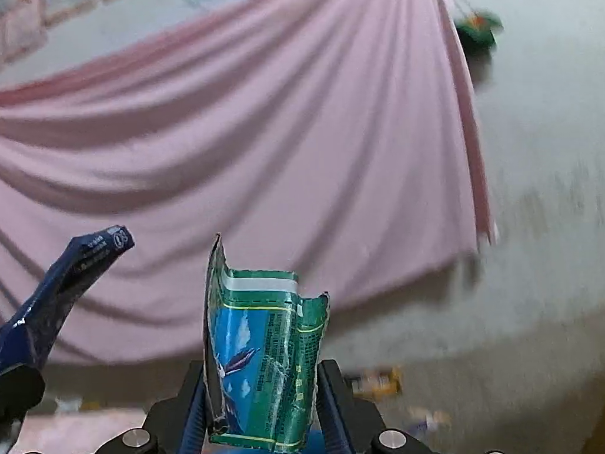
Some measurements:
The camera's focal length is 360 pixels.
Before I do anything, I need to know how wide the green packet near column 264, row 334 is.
Close to 1.4 inches.
